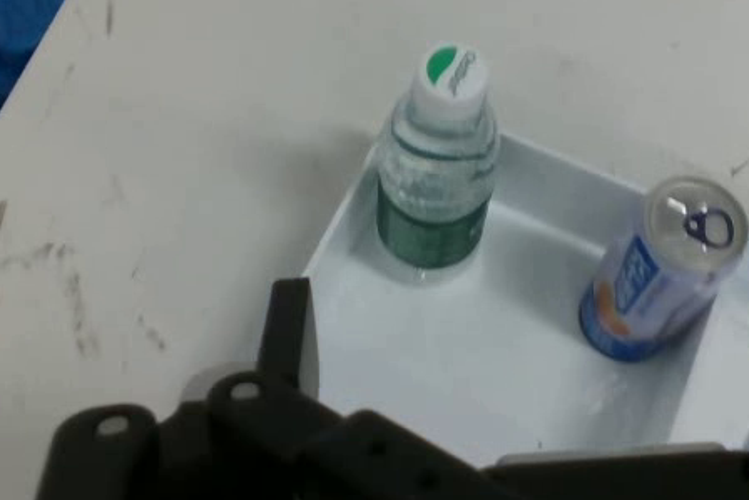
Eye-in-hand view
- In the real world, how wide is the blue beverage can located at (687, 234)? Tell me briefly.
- 5.4 cm, roughly.
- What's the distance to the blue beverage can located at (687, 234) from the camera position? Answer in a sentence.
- It's about 46.4 cm away.
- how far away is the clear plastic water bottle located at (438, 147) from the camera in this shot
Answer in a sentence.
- It's about 45.5 cm away.
